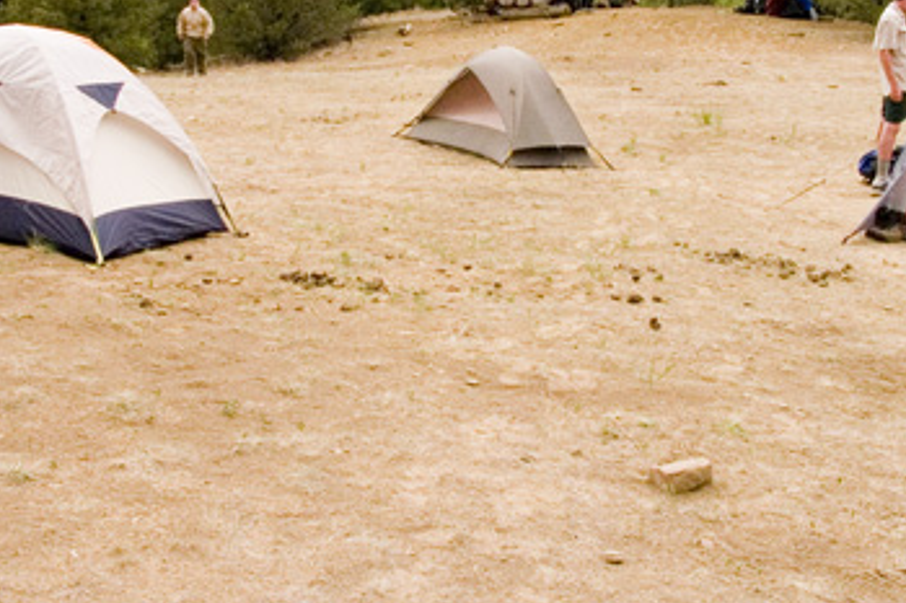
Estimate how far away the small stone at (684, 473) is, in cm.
524.6
